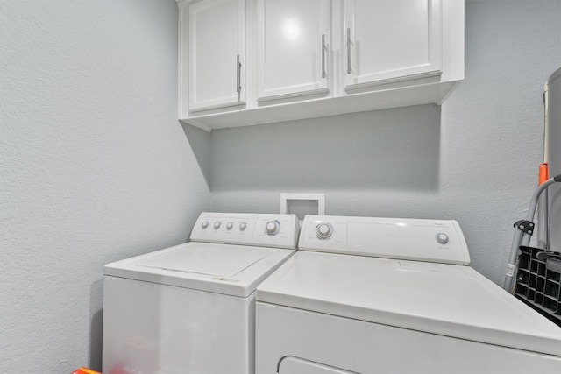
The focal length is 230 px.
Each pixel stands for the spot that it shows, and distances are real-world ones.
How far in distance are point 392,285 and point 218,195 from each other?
46.5 inches

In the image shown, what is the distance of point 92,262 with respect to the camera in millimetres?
905

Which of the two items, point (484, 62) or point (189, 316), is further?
point (484, 62)

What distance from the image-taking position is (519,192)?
104cm

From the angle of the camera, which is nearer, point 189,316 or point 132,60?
point 189,316

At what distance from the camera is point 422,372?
1.70 ft

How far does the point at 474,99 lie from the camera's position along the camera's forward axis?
1.11 metres

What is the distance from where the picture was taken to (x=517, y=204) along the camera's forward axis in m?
1.05

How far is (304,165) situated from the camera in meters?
1.38

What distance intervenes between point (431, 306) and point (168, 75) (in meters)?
1.49

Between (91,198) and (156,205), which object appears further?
(156,205)

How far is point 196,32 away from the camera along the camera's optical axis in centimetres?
128

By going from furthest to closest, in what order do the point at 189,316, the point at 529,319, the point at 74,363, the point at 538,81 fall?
the point at 538,81, the point at 74,363, the point at 189,316, the point at 529,319

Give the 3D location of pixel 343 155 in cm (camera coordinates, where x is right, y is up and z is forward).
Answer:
(35, 18, 131)

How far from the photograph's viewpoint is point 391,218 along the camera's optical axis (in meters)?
1.12

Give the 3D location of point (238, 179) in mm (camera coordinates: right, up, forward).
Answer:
(-274, 52, 1533)

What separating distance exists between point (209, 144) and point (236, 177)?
0.31 meters

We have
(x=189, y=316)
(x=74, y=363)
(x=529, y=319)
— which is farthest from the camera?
(x=74, y=363)

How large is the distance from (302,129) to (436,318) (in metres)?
1.11

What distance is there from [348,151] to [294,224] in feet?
1.68

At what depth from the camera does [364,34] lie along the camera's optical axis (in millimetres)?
972

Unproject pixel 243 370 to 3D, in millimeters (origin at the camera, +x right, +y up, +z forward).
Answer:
(-104, -513, 652)

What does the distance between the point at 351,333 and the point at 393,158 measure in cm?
93
